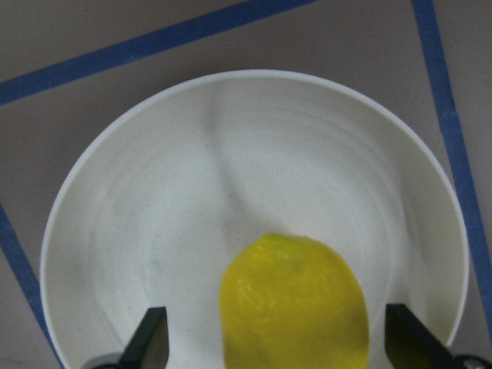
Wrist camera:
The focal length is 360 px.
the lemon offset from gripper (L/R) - Right 0.6 cm
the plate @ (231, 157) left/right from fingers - Left 2.0 cm
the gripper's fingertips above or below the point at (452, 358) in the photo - Above
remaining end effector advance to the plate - 2.2 cm
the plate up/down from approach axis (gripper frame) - Up 6.9 cm
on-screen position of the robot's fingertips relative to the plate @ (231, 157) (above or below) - Below
